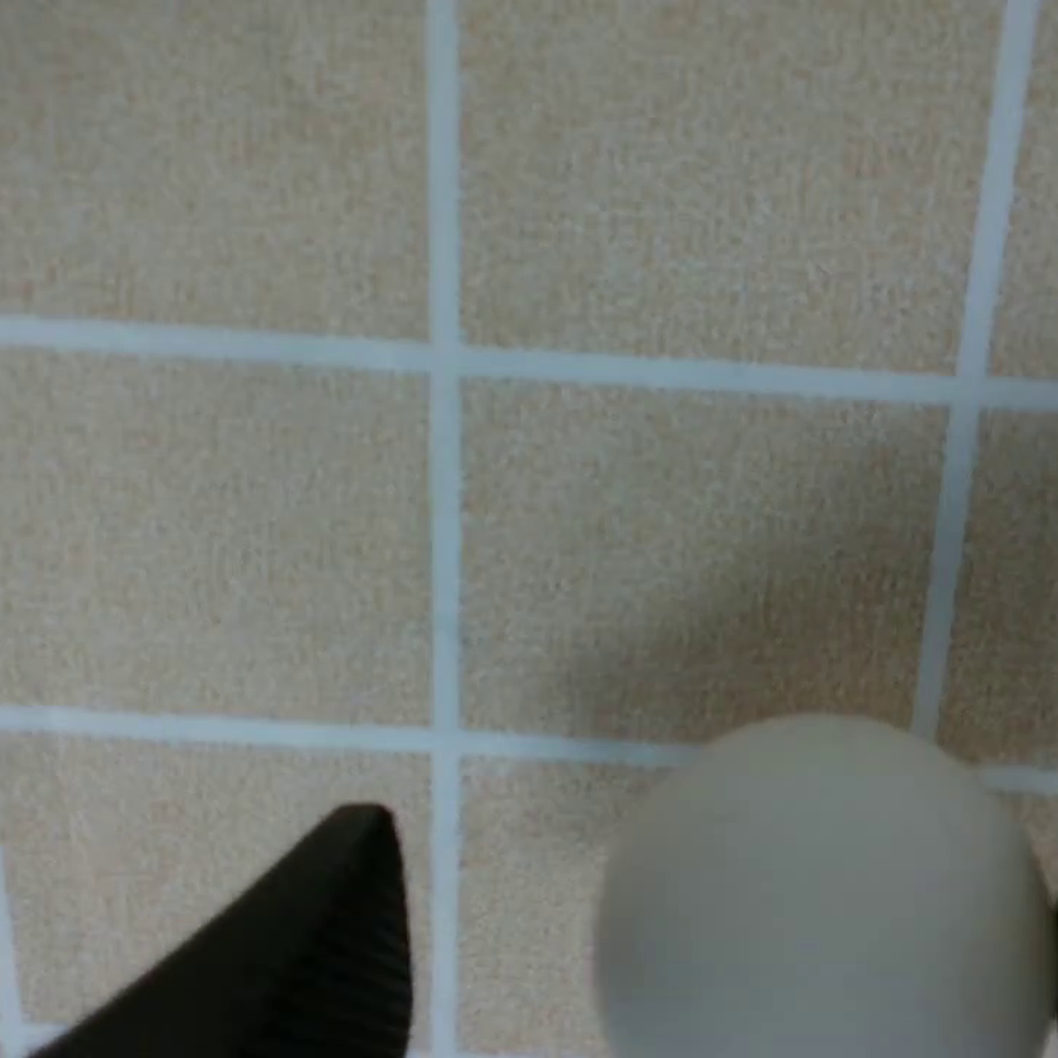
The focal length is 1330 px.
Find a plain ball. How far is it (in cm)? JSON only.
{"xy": [828, 916], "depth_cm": 10.3}
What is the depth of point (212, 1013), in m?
0.082
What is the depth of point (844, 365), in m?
0.122
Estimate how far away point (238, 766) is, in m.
0.137
